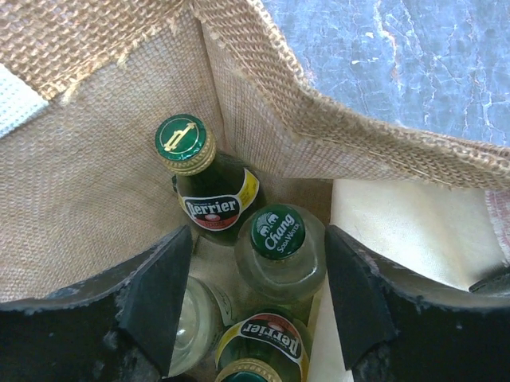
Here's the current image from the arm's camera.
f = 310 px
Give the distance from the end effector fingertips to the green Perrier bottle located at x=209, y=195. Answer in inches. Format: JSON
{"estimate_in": 1.8}
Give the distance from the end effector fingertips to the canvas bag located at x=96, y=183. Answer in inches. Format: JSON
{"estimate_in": 3.3}
